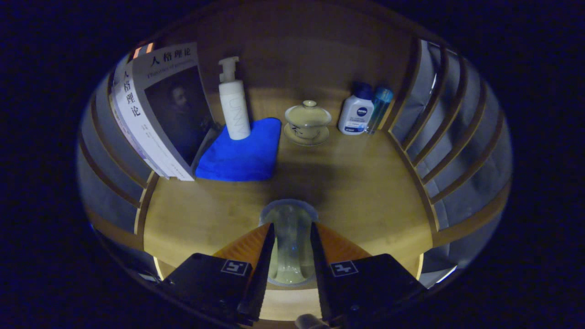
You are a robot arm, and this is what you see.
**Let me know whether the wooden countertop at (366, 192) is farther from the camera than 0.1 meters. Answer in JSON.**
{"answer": true}

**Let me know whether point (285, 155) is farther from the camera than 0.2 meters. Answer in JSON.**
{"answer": true}

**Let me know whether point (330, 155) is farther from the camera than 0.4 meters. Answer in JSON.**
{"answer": false}

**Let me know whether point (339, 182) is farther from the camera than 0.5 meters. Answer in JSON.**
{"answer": false}

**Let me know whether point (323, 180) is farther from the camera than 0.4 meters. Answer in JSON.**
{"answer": false}

